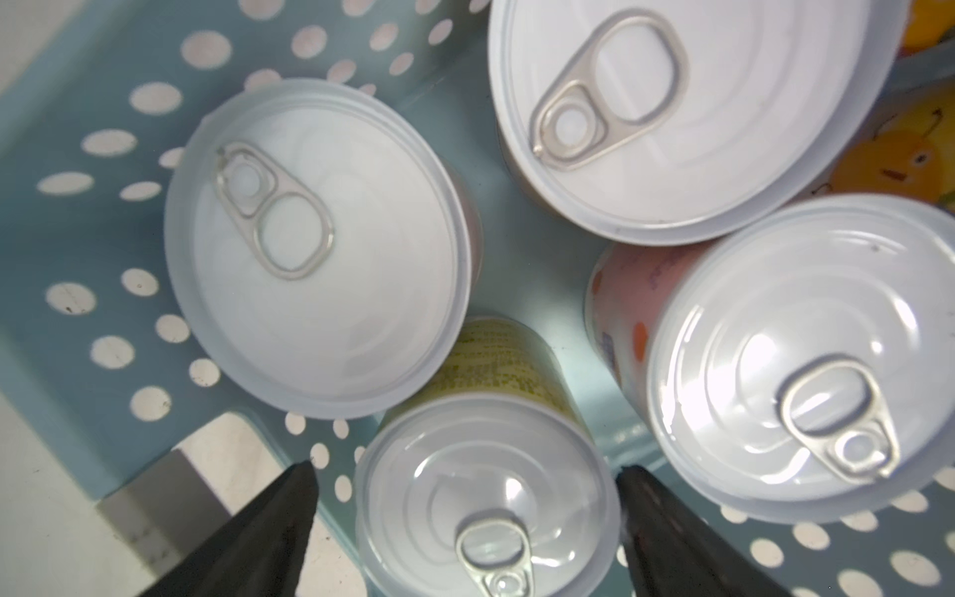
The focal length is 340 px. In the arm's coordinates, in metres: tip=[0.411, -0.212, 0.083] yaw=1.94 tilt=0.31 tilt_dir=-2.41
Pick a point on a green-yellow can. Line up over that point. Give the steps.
Green-yellow can: pixel (486, 497)
Going straight down, the gripper lands at: (469, 483)
Error right in the picture ≈ 0.006 m
Error up in the picture ≈ -0.002 m
Picture right, in the arm's axes = (cos(yaw), sin(yaw)) = (cos(1.94), sin(1.94)) = (-0.361, 0.933)
Picture up, in the arm's axes = (-sin(yaw), cos(yaw)) = (-0.933, -0.361)
Move = error right × picture right + error up × picture up = 0.006 × (-0.361, 0.933) + (-0.002) × (-0.933, -0.361) = (0.000, 0.006) m
Goal = tip + move = (0.411, -0.212) + (0.000, 0.006) = (0.411, -0.206) m
Distance to move = √(0.000² + 0.006²) = 0.006 m
Lined up before moving (within 0.02 m)? 0.006 < 0.02, so yes
